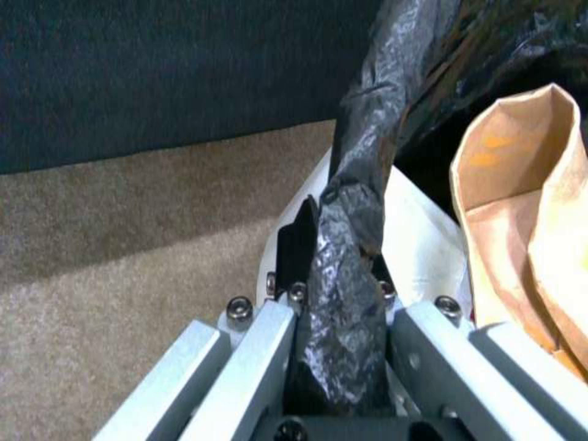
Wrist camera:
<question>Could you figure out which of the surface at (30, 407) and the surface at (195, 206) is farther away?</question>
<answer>surface at (195, 206)</answer>
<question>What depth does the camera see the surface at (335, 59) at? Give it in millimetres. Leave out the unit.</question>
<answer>210</answer>
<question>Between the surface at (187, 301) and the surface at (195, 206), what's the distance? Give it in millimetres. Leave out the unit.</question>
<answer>96</answer>
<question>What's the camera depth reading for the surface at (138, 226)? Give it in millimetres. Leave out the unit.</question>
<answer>376</answer>
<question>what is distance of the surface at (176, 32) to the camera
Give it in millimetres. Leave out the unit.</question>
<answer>155</answer>
